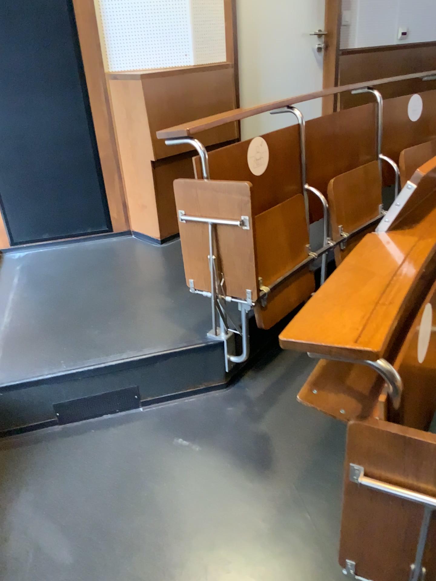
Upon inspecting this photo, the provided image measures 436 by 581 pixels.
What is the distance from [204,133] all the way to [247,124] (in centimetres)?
24

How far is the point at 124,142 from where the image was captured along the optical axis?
2.62 metres

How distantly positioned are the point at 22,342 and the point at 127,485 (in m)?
0.73

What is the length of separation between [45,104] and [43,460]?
1775mm

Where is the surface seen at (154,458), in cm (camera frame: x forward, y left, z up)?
(163, 21, -59)

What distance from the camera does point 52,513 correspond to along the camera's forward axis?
146 cm

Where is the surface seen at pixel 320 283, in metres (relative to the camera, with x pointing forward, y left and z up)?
(1.90, -0.41, 0.00)

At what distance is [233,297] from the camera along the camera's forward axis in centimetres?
169

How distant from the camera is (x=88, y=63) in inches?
97.0

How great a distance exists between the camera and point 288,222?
1.94 metres

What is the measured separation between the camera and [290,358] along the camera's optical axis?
214 cm

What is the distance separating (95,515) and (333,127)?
6.25ft

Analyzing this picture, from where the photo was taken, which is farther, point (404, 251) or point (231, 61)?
point (231, 61)

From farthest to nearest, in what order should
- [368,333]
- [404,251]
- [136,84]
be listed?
[136,84], [404,251], [368,333]

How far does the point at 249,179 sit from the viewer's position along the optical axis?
1.85 meters

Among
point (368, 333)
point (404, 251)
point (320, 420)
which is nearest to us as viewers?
point (368, 333)

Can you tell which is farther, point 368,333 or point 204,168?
point 204,168

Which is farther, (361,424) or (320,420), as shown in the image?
(320,420)

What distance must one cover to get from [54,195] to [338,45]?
219 centimetres

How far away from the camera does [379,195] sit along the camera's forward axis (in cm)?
245

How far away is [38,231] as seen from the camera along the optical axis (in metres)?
2.76

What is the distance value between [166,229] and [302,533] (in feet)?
5.97

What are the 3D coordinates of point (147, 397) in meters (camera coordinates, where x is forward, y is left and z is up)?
(1.87, 0.27, -0.44)
